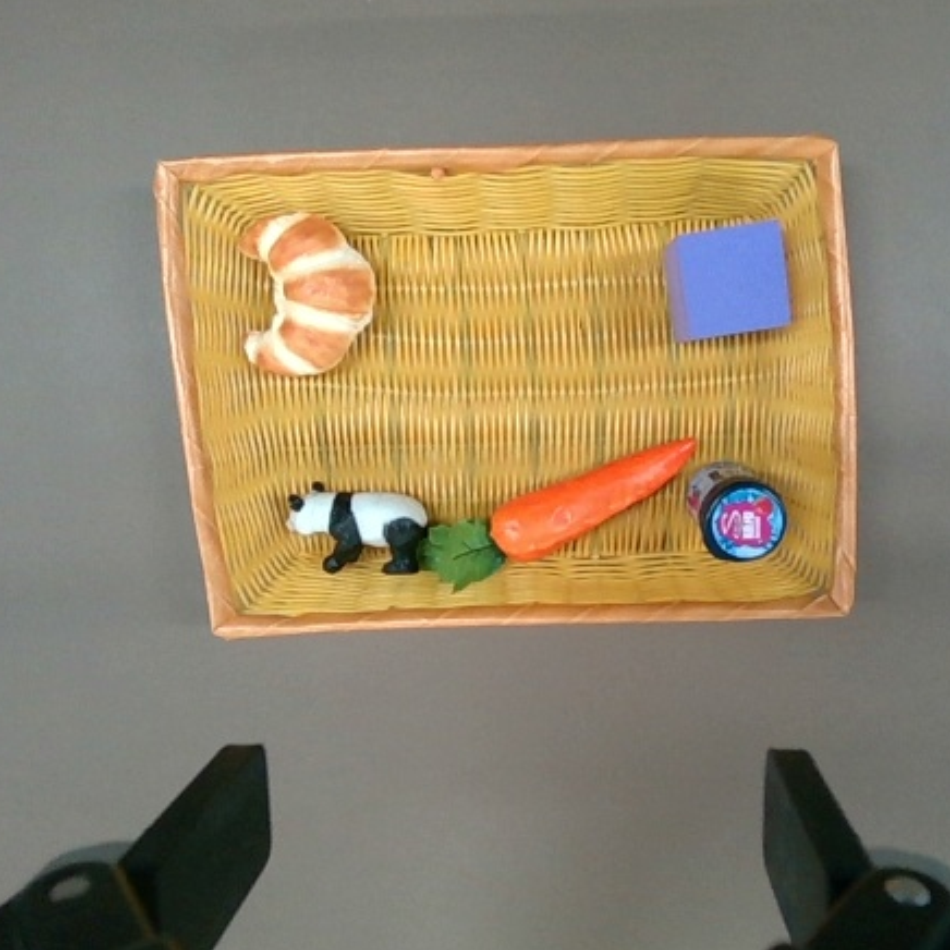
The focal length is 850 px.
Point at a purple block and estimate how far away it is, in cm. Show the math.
Position in the image: (728, 284)
Edges: (669, 289), (786, 272)
Size in pixels = √((786 - 669)² + (289 - 272)²) = 118 px
Physical size ≈ 6.7 cm
Depth = focal length × physical size / size in pixels = 850 × 6.7 / 118 = 48.3 cm
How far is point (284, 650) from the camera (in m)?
0.579
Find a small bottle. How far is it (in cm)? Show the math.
Position in the image: (739, 513)
Edges: (699, 527), (777, 492)
Size in pixels = √((777 - 699)² + (527 - 492)²) = 85 px
Physical size ≈ 4.8 cm
Depth = focal length × physical size / size in pixels = 850 × 4.8 / 85 = 48.0 cm
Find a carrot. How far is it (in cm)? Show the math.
Position in the image: (545, 519)
Edges: (495, 540), (678, 471)
Size in pixels = √((678 - 495)² + (540 - 471)²) = 196 px
Physical size ≈ 12.4 cm
Depth = focal length × physical size / size in pixels = 850 × 12.4 / 196 = 53.8 cm
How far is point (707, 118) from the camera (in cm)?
53.8
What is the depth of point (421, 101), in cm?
53.6
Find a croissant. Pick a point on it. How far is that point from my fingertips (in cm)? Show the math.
Where the fingertips would meet: at (516, 799), depth ≈ 16.4 cm
Croissant: at (323, 279), depth ≈ 49.7 cm
Forward = object depth - fingertip depth = 49.7 - 16.4 = 33.3 cm
Right of the fingertips ≈ -13.4 cm
Down from the fingertips ≈ -18.0 cm
Straight-line distance = √(forward² + right² + down²) = √(33.3² + (-13.4)² + (-18.0)²) = 40.2 cm
